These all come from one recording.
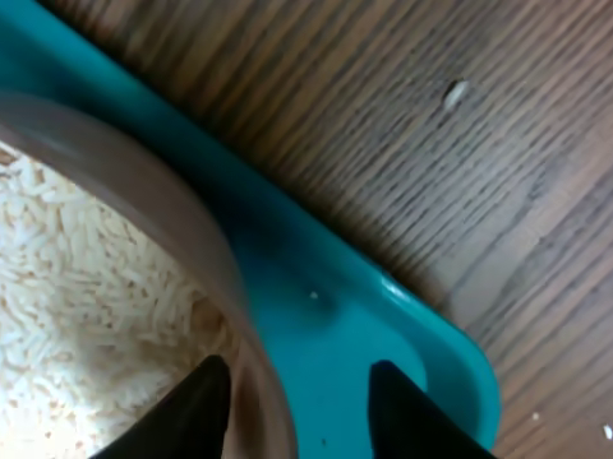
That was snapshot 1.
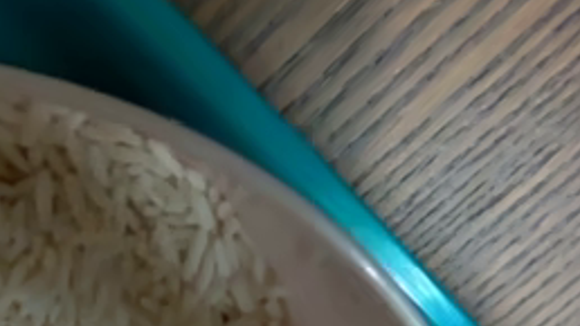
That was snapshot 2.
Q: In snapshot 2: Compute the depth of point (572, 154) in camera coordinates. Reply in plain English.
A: The z-distance from the camera to point (572, 154) is 0.119 metres.
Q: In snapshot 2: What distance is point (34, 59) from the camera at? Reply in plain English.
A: Point (34, 59) is at a depth of 0.095 metres.
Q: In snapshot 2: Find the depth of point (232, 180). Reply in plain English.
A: Measured from the camera, point (232, 180) is 0.097 metres away.
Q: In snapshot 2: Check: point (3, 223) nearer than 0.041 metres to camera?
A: Nope
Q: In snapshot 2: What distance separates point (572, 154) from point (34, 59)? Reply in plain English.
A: The distance from point (572, 154) to point (34, 59) is 0.081 metres.
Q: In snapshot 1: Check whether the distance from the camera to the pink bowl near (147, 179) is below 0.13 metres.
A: Yep
